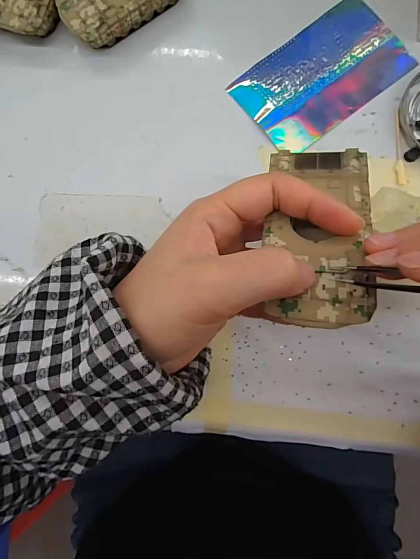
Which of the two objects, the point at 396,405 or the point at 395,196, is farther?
the point at 396,405

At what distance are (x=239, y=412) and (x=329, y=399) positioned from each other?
59 mm

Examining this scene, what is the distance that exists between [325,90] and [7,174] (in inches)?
9.68

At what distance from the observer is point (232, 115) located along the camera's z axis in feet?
0.811

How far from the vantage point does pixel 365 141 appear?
0.246 metres

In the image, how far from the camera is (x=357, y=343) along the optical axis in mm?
237

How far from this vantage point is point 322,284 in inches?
6.08

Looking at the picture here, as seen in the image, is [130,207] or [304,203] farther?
[130,207]

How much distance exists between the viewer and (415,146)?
0.240 meters

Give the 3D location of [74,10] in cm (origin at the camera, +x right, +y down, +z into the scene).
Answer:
(-10.0, -19.8, 23.0)

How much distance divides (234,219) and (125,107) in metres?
0.152

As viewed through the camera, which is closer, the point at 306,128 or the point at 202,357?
the point at 202,357

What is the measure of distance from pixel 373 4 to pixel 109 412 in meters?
0.335

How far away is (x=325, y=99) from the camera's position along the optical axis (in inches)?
9.60

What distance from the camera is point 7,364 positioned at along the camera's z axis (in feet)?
0.460

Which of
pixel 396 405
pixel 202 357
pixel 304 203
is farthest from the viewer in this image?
pixel 396 405

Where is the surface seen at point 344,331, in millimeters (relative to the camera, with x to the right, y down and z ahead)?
(91, 35, 238)

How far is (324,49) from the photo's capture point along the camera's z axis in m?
0.247

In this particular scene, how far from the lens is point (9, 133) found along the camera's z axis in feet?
0.810

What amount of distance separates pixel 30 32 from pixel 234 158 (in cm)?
17.8

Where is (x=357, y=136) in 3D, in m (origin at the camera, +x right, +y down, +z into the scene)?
(0.107, -0.105, 0.246)

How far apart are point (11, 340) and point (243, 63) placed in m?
0.246

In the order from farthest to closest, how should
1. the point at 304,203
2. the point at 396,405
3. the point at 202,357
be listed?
1. the point at 396,405
2. the point at 202,357
3. the point at 304,203
